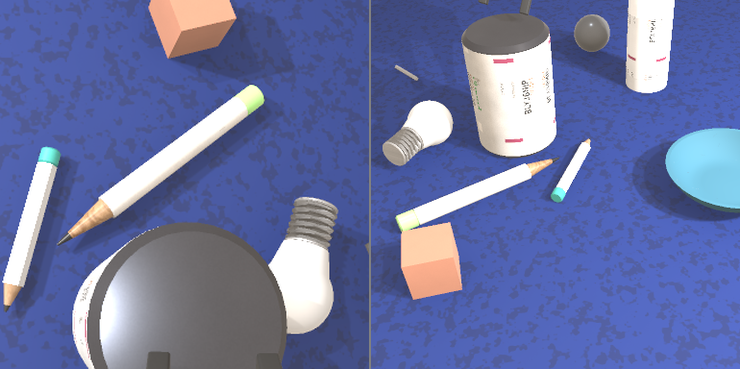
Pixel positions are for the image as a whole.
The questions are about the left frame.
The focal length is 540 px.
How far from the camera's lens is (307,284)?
27.3cm

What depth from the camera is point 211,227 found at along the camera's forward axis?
0.651ft

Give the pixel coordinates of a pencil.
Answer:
[29,224]

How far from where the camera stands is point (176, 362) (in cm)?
18.1

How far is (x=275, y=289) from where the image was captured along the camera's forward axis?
19.7 cm

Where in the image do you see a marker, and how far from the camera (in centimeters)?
(168, 161), 29.9 centimeters

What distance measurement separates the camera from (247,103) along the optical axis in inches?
12.56

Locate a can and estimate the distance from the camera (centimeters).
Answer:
(186, 316), 18.6 centimeters

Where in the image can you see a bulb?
[305,264]
